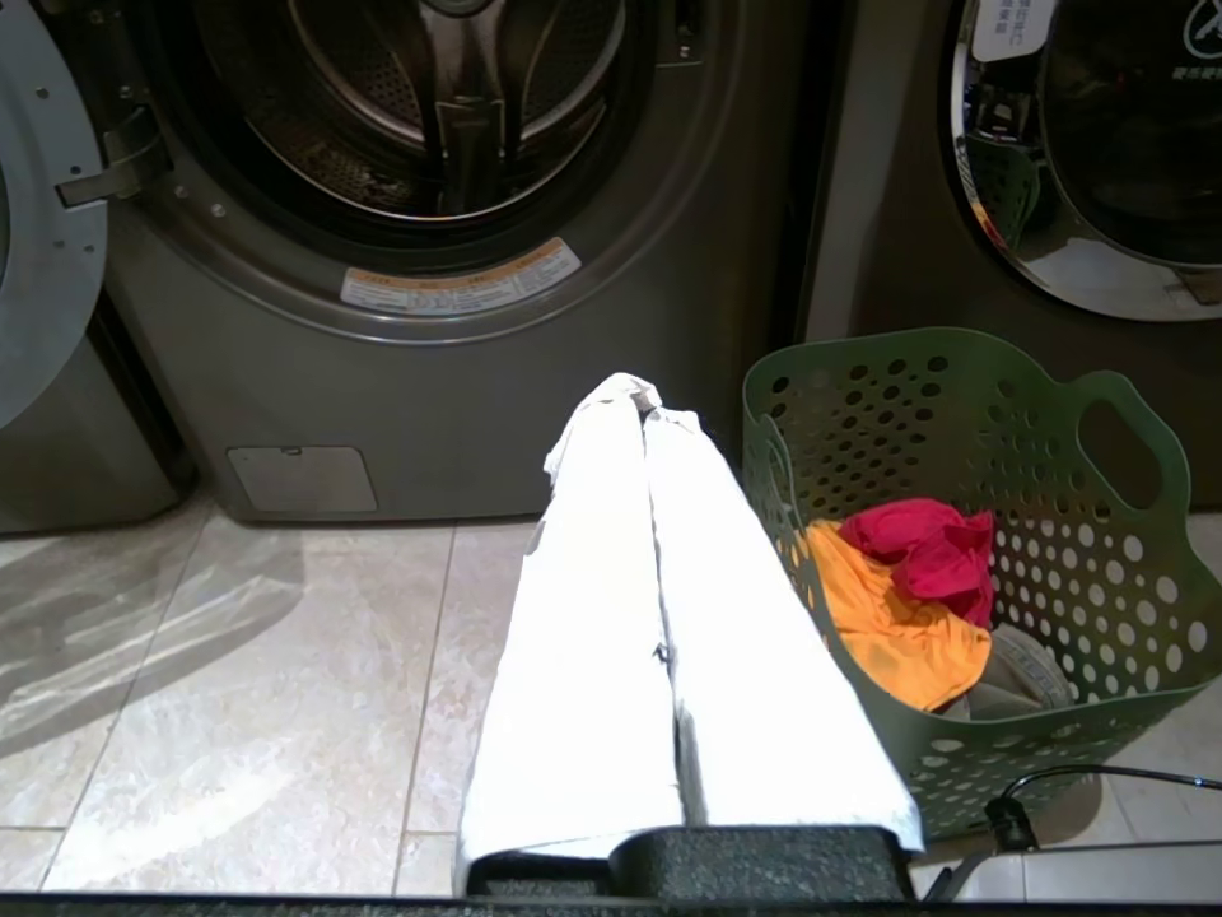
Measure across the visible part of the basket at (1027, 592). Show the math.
True size: about 38.7 cm
Edges: (891, 333), (1113, 753)
Size in pixels = sqrt((1113 - 891)^2 + (753 - 333)^2) = 475 px
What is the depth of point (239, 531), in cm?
103.9
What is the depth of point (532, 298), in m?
0.814
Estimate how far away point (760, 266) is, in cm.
79.9
